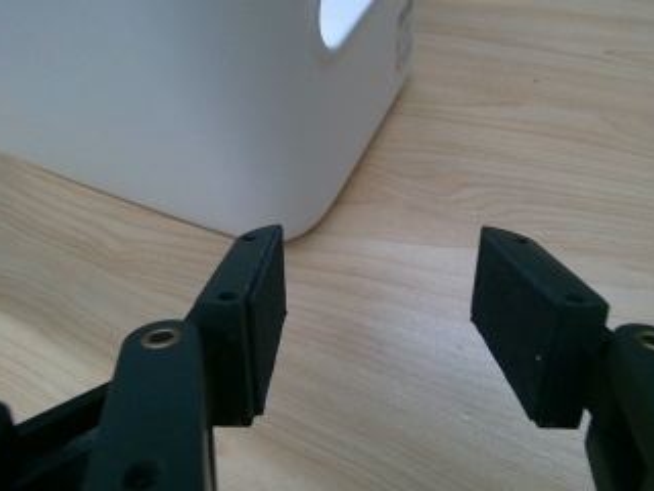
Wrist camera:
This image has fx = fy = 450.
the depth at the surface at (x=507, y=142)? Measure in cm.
24 centimeters

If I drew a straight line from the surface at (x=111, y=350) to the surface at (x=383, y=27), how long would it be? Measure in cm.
19 centimeters

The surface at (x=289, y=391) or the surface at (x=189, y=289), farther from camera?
the surface at (x=189, y=289)

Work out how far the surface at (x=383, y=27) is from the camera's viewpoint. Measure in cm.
20 centimeters

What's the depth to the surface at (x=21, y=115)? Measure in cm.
21 centimeters

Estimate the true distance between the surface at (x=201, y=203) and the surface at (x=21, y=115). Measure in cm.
9 centimeters

